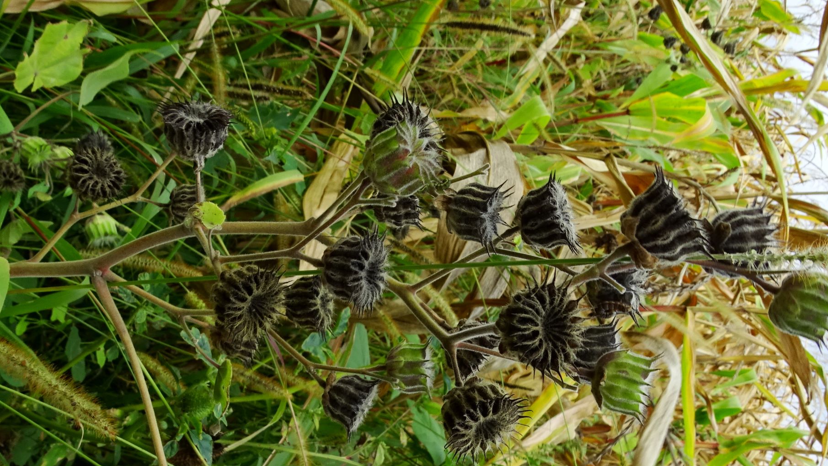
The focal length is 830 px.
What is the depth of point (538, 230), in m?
0.216
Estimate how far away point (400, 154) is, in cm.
20.2
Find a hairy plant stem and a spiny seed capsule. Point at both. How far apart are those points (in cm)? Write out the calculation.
Hairy plant stem: pixel (147, 414), depth ≈ 22.8 cm
Spiny seed capsule: pixel (541, 328), depth ≈ 20.9 cm
Gap in the image plane ≈ 10.7 cm
Depth gap = 22.8 − 20.9 = 1.9 cm
Straight-line distance = √(gap in the image plane² + depth gap²) = √(10.7² + 1.9²) = 10.9 cm
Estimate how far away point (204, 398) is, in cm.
26.3
